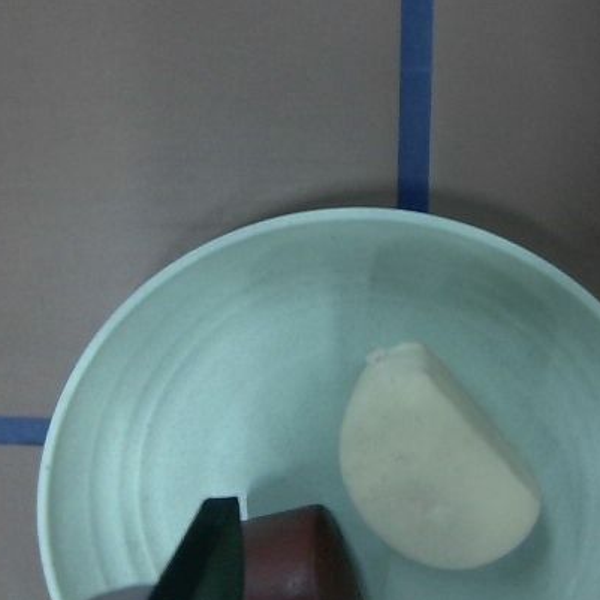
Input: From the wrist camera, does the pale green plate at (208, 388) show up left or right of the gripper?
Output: left
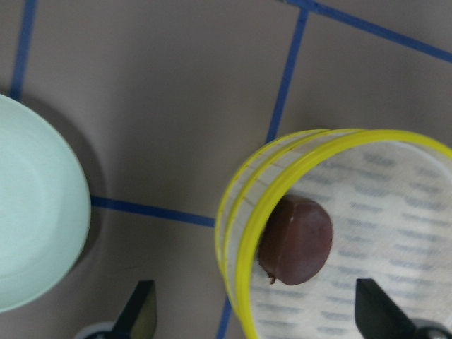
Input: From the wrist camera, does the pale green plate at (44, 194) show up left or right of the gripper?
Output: left
